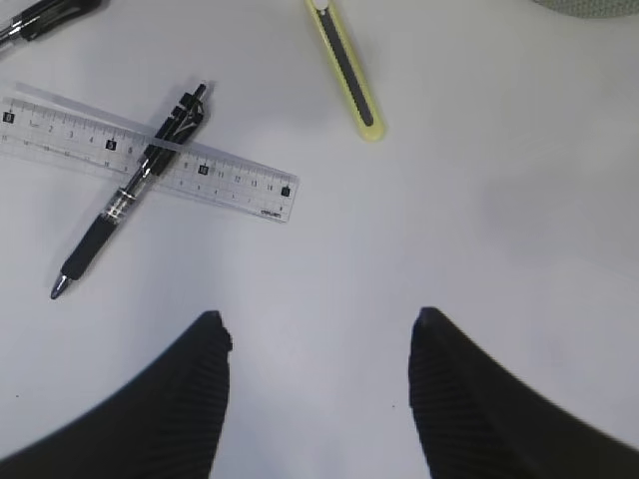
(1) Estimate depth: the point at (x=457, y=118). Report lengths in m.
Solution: around 0.308 m
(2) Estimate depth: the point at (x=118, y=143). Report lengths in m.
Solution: around 0.270 m
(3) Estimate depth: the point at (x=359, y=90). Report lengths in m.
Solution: around 0.292 m
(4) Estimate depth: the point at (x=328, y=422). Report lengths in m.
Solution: around 0.315 m
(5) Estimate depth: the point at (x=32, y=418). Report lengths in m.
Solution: around 0.289 m
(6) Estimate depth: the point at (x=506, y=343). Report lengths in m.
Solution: around 0.327 m
